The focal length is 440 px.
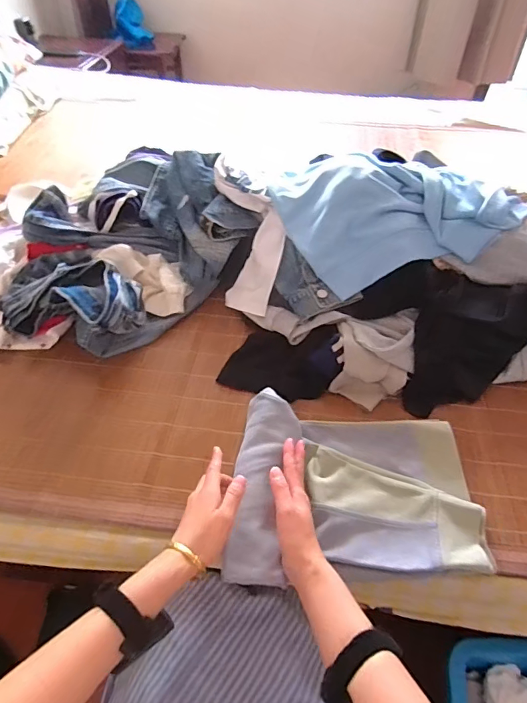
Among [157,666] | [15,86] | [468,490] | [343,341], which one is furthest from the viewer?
[15,86]

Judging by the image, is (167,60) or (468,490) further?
(167,60)

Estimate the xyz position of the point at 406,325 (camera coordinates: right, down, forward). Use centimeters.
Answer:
(23.8, -4.3, 73.1)

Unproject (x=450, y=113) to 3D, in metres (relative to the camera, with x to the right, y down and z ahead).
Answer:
(0.698, -0.890, 1.632)

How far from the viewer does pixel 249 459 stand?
57.7cm

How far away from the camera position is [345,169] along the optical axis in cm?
76.9

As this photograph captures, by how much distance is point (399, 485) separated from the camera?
23.10 inches

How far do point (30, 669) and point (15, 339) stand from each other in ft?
1.72

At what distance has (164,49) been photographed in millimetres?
2318

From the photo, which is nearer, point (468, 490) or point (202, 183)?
point (468, 490)

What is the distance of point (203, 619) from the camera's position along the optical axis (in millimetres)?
521

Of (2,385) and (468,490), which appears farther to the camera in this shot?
(2,385)

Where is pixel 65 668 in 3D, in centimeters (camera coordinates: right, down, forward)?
(-16.5, 26.5, 37.5)

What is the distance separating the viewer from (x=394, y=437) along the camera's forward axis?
2.064 feet

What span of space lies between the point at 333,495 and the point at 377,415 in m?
0.16

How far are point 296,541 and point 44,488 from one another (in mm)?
344

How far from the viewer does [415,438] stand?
24.36 inches

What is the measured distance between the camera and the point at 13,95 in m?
1.35

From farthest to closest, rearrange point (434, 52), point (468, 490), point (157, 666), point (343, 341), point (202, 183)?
point (434, 52) → point (202, 183) → point (343, 341) → point (468, 490) → point (157, 666)

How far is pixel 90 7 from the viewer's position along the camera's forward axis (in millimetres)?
2232

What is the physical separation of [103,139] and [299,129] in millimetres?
661

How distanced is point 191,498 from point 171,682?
19.2cm

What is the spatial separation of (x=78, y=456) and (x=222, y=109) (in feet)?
4.75
